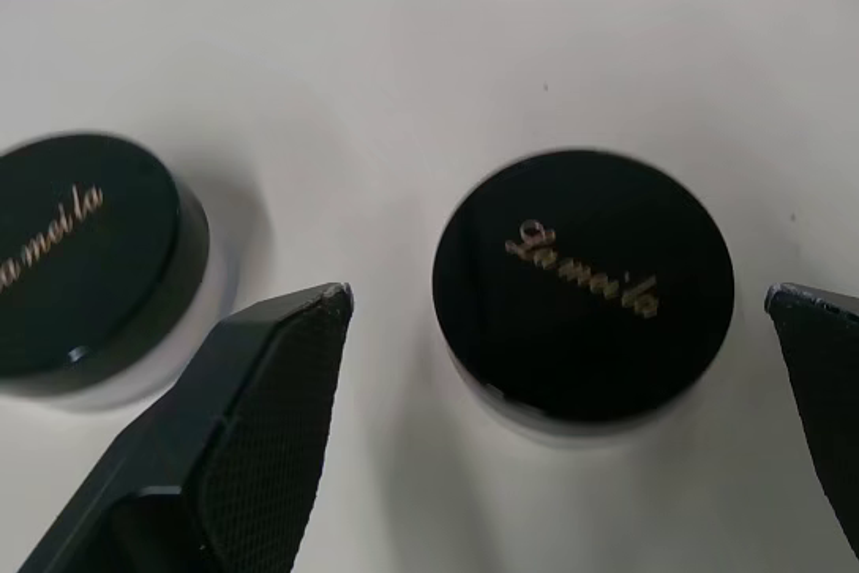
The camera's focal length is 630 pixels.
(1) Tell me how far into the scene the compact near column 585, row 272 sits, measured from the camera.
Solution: Maybe 9.7 centimetres.
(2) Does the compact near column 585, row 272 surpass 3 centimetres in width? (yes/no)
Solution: yes
